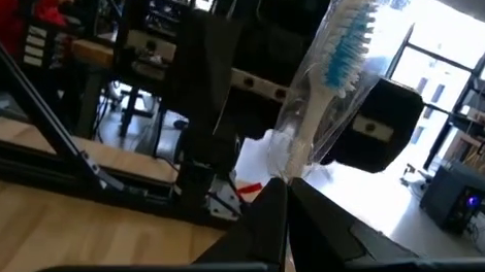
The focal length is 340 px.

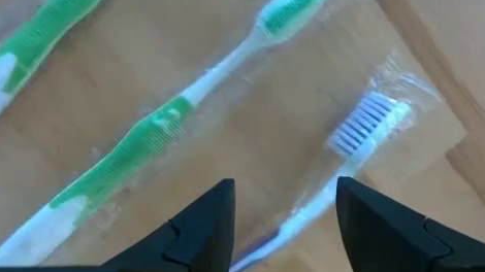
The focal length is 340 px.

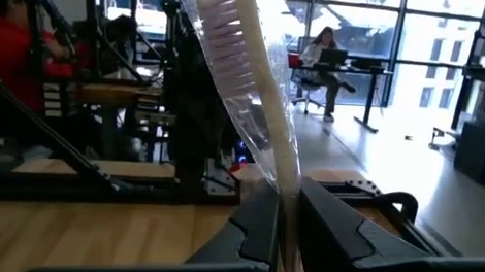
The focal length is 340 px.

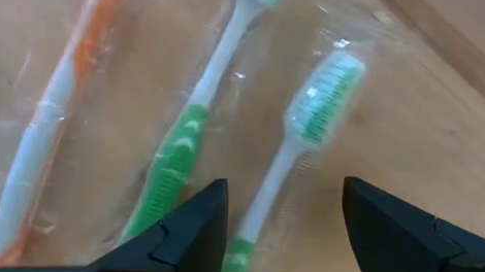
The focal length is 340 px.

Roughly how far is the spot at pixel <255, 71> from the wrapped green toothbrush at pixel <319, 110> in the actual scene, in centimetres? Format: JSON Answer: {"value_cm": 2.4}
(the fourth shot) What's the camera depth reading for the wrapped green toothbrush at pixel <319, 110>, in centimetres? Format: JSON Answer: {"value_cm": 10.6}
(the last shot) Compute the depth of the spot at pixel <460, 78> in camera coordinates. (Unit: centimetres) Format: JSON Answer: {"value_cm": 10.7}
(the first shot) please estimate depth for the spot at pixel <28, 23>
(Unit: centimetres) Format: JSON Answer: {"value_cm": 143.1}
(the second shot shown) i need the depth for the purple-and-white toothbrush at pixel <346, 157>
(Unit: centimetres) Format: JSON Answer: {"value_cm": 13.3}
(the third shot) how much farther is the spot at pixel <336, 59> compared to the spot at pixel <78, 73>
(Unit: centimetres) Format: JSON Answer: {"value_cm": 220.7}
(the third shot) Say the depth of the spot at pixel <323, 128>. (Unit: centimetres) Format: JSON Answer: {"value_cm": 390.3}
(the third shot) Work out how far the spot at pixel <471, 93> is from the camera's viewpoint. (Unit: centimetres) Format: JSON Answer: {"value_cm": 373.6}
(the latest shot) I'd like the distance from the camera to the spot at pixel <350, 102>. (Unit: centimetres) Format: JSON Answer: {"value_cm": 10.8}
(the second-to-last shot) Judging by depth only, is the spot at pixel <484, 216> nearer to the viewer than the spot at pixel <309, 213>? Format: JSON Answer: {"value": false}
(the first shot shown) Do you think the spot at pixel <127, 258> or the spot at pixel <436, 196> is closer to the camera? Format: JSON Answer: {"value": "spot at pixel <127, 258>"}
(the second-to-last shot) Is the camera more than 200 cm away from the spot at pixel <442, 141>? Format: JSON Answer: {"value": true}
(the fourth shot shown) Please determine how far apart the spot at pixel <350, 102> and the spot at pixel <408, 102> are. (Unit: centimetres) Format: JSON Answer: {"value_cm": 1.9}
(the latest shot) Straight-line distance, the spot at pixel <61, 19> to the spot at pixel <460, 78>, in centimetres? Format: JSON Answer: {"value_cm": 13.1}
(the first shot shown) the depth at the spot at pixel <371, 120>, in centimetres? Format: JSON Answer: {"value_cm": 21.5}
